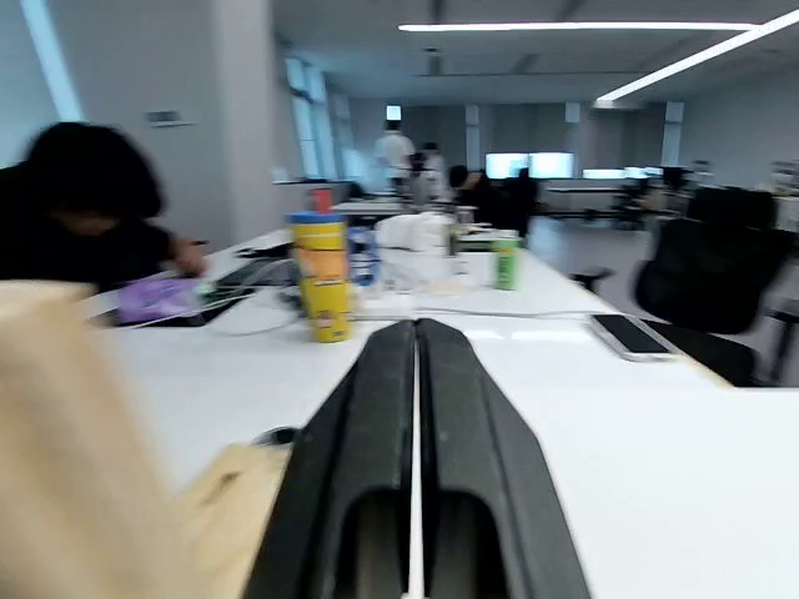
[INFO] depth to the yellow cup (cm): 56.5
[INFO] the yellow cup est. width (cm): 7.0
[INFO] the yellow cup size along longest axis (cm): 20.4
